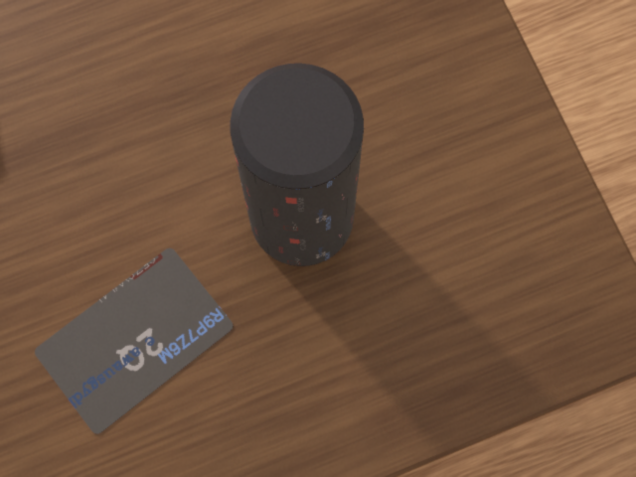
point-to-point distance the card at [133, 340]–the can at [298, 160] (centimeters): 16
camera-to-can at [298, 160] distance (centimeters): 41
camera depth of the card at [133, 340] (centimeters): 52
Euclidean pixel [166, 290]–pixel [458, 335] (centimeters): 15
pixel [96, 406] depth (centimeters): 51
